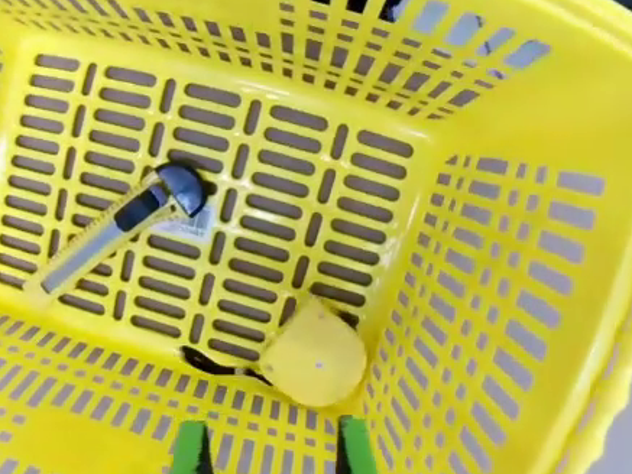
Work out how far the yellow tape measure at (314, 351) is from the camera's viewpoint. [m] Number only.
0.310

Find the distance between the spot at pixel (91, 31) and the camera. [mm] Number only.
272

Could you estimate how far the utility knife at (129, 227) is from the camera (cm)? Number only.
30.4

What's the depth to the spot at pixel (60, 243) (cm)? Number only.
31.7

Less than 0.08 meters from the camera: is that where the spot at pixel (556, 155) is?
No

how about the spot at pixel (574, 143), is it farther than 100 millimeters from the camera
Yes

